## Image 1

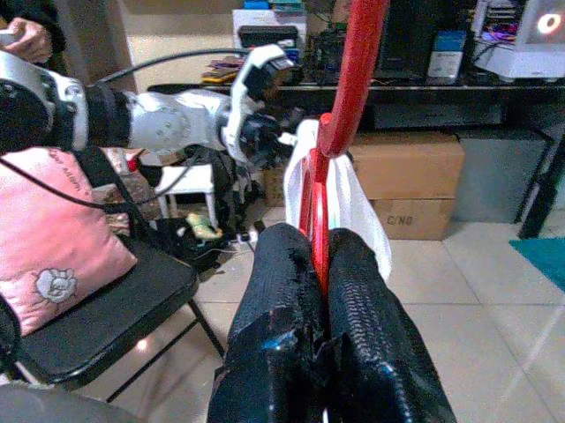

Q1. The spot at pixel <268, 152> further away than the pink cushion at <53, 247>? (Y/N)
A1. N

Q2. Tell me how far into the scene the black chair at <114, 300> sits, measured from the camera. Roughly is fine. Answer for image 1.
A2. 83 centimetres

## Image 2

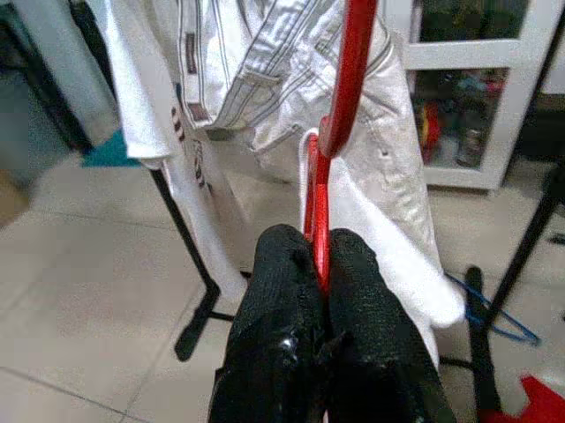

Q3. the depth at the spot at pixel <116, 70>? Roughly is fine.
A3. 37 centimetres

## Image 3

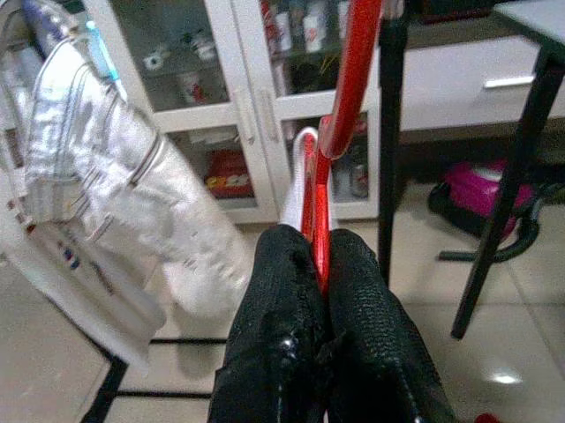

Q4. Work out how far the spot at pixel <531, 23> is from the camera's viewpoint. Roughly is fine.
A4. 41 centimetres

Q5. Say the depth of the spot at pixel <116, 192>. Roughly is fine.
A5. 39 centimetres

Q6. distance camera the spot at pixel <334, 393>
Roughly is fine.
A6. 6 centimetres

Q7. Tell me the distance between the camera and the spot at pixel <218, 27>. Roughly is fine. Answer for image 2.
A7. 50 centimetres

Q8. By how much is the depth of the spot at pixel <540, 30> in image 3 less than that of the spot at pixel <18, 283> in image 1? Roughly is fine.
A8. 35 centimetres

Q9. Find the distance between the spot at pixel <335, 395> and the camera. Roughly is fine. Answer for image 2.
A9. 6 centimetres

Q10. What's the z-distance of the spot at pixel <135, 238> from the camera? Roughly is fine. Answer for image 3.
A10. 44 centimetres

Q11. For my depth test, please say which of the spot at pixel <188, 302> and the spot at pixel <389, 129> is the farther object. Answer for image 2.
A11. The spot at pixel <188, 302>

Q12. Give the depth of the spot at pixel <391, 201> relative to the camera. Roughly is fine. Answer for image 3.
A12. 51 centimetres

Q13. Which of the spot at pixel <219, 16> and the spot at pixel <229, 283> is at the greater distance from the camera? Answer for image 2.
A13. The spot at pixel <229, 283>

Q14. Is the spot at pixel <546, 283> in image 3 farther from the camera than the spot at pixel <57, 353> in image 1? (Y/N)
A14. Y

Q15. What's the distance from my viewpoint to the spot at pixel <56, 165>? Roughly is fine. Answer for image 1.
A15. 79 centimetres

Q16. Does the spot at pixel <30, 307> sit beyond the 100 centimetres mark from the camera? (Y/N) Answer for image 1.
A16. N

